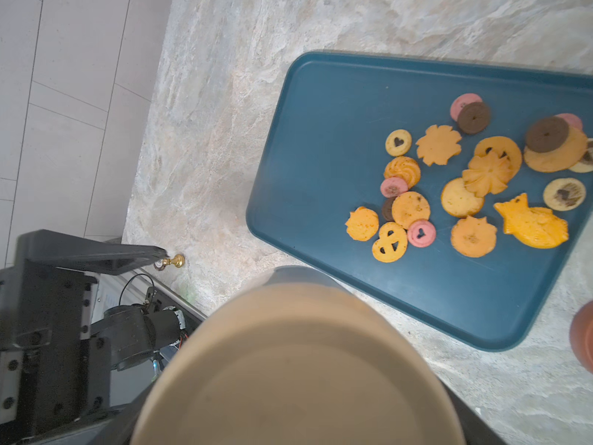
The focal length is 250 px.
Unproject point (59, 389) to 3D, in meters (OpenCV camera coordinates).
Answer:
(-0.166, 0.109, 0.167)

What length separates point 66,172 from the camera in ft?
1.74

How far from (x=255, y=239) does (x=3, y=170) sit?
1.573ft

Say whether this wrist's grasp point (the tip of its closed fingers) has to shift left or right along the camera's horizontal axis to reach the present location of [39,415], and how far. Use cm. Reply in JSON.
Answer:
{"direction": "left", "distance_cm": 16.6}

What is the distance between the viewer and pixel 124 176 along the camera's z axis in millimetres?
621

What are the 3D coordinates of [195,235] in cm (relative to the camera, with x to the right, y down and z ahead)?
(-19.9, 2.5, 49.1)

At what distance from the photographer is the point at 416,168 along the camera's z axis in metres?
0.31

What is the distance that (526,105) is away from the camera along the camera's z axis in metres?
0.27

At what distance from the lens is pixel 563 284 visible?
25.2 cm

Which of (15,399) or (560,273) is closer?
(15,399)

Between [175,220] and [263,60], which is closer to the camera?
[263,60]

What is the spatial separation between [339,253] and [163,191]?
1.348ft

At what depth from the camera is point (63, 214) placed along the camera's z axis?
546mm

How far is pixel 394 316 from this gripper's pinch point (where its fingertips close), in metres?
0.27

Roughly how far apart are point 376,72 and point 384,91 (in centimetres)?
2.9

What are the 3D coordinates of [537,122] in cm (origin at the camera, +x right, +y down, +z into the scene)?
(23.9, -9.2, 25.3)

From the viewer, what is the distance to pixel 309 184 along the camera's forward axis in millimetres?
380

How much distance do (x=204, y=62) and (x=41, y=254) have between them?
45.1cm

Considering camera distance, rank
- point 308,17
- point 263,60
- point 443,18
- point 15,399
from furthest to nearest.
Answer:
point 263,60 → point 308,17 → point 443,18 → point 15,399

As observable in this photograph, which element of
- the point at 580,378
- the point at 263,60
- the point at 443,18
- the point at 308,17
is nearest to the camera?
the point at 580,378

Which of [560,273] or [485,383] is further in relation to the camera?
[485,383]

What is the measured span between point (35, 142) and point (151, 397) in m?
0.64

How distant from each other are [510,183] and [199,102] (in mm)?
514

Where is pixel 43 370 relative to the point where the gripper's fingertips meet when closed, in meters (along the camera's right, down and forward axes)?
(-0.173, 0.038, 0.071)

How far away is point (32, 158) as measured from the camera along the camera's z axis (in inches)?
18.99

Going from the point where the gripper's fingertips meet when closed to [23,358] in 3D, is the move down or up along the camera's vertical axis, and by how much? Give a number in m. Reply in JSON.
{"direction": "down", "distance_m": 0.028}

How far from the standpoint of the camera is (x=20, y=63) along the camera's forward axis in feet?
1.45
